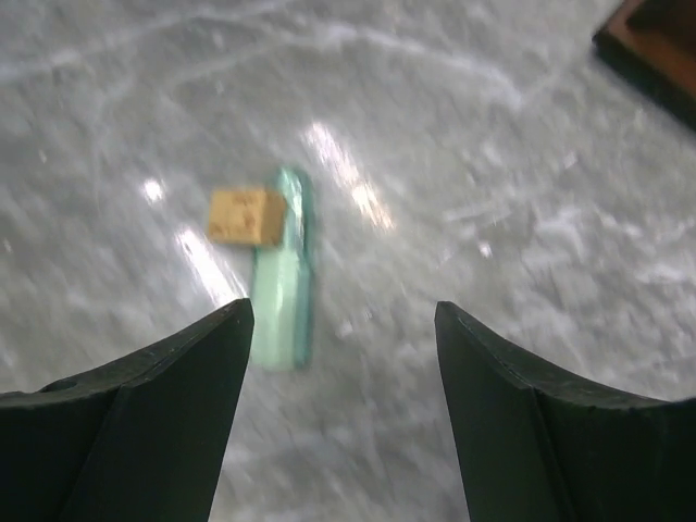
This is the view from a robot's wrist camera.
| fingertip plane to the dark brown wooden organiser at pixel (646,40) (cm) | 10.2 |
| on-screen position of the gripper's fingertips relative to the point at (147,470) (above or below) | above |
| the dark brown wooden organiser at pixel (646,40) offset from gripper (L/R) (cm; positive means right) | +12.5 |
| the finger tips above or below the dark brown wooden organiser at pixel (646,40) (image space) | below |
